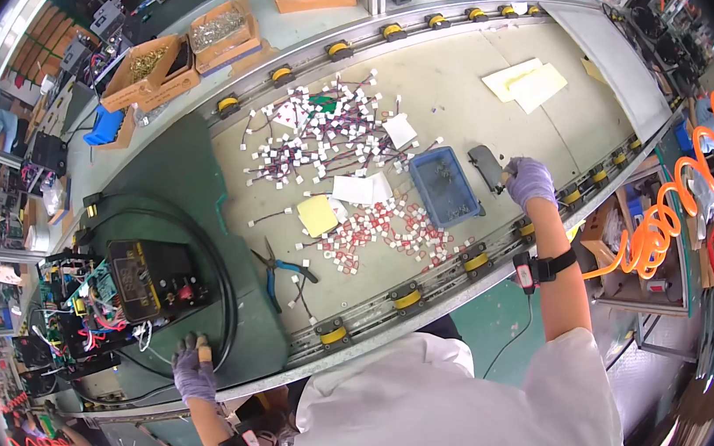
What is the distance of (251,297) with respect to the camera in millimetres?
447

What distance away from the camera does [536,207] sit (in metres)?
0.34

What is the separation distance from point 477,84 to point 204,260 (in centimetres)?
73.5

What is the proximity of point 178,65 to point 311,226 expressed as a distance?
588 mm

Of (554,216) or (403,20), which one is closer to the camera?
(554,216)

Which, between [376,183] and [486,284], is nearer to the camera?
[486,284]

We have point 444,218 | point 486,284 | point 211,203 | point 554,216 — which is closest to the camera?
point 554,216

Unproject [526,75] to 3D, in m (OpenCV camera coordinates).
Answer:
(0.484, -0.425, 0.573)

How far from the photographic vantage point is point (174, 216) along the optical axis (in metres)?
0.47

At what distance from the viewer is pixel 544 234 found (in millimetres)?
335

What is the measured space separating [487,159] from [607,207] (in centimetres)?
114.3

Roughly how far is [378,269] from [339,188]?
178mm

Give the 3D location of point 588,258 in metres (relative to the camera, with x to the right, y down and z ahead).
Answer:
(1.346, 0.192, 1.124)

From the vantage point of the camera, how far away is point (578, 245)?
116.0cm

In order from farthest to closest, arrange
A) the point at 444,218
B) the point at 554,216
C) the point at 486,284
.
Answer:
the point at 444,218
the point at 486,284
the point at 554,216

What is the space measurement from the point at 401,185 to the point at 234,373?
504 mm

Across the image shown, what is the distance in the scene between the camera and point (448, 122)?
556 mm

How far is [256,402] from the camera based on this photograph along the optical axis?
30.31 inches

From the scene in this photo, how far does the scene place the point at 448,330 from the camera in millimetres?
513

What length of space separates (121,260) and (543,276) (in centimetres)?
62.3

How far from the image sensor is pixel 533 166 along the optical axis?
0.37 m

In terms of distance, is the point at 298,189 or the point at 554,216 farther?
the point at 298,189

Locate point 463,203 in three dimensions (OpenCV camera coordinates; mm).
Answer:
(217, -40, 520)
